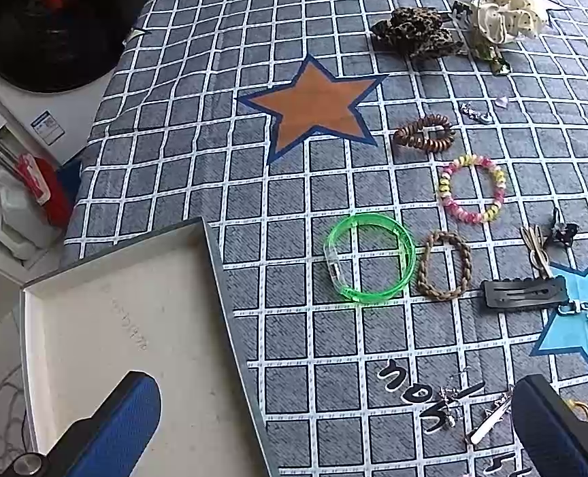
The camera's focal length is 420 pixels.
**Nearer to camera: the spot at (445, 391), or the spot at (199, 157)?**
spot at (445, 391)

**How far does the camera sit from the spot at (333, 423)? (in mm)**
296

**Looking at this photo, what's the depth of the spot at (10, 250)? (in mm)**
1039

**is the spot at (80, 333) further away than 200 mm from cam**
yes

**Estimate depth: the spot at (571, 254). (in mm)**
319

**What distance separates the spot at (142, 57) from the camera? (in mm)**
523

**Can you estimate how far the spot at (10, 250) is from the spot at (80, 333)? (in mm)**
936

